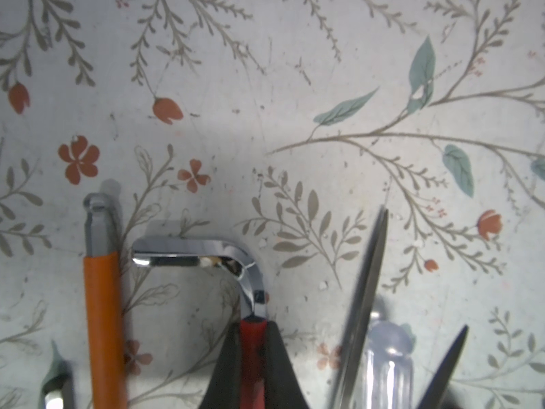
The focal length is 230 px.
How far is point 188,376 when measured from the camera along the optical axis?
9.5 centimetres

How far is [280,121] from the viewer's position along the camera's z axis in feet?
0.310

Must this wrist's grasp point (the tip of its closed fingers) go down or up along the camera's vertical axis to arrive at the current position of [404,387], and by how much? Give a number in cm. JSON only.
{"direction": "down", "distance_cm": 2.3}

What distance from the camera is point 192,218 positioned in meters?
0.092

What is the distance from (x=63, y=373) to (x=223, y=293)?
7.4 centimetres

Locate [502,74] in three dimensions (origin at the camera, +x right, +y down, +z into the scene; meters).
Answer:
(0.096, -0.051, 0.106)

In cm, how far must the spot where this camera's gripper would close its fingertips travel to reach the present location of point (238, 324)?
0.8

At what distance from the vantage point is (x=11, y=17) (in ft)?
0.257

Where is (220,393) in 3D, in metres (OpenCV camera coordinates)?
(-0.014, 0.047, 0.060)

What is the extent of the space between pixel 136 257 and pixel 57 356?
2.16 inches

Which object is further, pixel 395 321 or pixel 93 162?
pixel 395 321

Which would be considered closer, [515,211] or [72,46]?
[72,46]

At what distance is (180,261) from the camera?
84mm

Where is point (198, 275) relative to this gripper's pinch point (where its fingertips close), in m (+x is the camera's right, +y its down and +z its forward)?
(-0.022, -0.023, 0.000)

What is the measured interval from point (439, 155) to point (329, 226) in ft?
0.179

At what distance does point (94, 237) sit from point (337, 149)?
0.329ft

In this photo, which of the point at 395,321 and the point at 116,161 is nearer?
the point at 116,161

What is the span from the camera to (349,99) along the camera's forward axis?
98 millimetres

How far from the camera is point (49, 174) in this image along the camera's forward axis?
0.083 m

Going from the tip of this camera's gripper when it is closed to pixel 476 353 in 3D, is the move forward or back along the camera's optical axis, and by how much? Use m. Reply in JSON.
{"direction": "forward", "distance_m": 0.019}

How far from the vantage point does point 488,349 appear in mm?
113

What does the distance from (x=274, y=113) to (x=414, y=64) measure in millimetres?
61

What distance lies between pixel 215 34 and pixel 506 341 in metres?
0.177

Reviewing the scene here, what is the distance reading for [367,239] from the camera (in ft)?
0.336

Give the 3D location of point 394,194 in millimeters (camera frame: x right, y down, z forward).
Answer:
(51, -4, 103)
